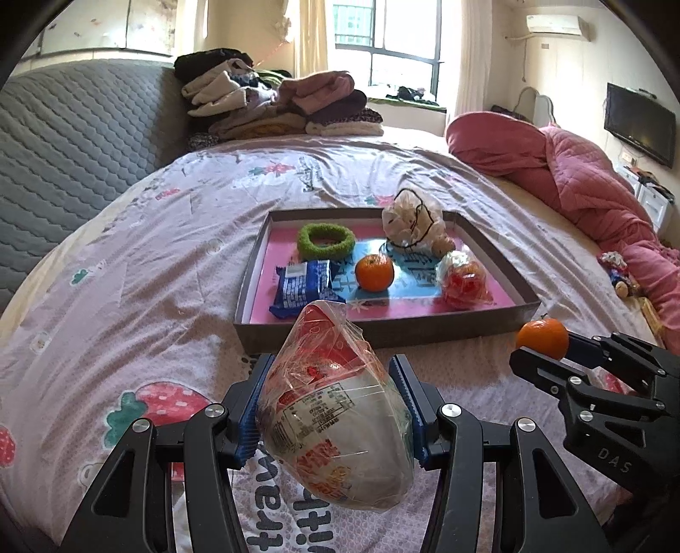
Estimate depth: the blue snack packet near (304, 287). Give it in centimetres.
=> Around 23.6 centimetres.
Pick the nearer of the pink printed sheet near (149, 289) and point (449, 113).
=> The pink printed sheet near (149, 289) is closest.
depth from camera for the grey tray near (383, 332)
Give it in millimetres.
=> It's 208 millimetres away.
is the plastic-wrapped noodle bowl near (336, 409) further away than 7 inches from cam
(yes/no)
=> No
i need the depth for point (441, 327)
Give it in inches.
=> Somewhere near 8.3 inches.
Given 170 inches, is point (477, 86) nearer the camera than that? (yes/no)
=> Yes
